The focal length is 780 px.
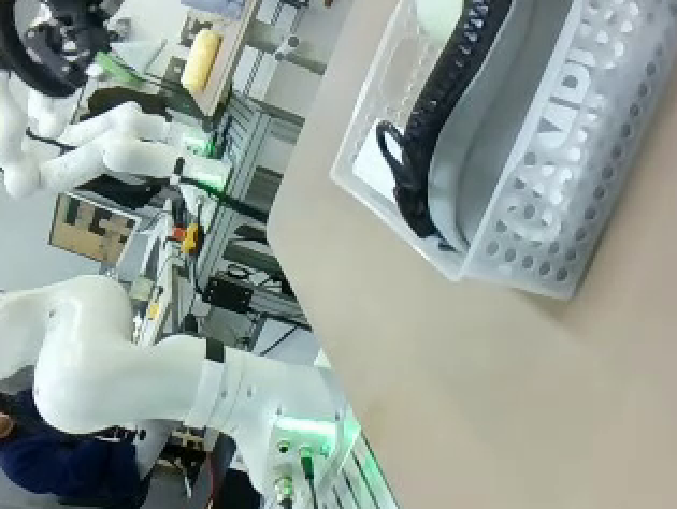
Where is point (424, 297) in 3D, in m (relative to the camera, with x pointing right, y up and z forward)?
(0.065, -0.032, 0.581)

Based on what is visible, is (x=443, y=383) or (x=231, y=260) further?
(x=231, y=260)

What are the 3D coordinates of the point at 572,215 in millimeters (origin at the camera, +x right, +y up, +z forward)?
(123, 21, 393)

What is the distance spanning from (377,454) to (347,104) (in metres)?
0.505

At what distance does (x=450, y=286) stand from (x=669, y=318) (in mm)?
225

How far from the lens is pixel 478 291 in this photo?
20.01 inches

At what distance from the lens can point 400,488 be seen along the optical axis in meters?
0.515

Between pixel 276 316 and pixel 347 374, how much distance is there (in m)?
1.729

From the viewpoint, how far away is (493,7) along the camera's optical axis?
397 mm

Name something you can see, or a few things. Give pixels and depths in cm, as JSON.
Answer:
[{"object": "basket", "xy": [534, 95], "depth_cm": 36.8}]

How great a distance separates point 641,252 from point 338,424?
0.627 m

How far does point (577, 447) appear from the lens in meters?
0.364

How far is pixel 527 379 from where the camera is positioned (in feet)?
1.391

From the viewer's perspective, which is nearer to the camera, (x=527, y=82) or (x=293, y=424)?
(x=527, y=82)

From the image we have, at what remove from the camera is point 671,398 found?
31.5 centimetres

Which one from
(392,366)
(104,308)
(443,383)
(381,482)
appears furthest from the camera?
(104,308)

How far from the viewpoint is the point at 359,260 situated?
2.404 ft

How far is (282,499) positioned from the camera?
2.995ft
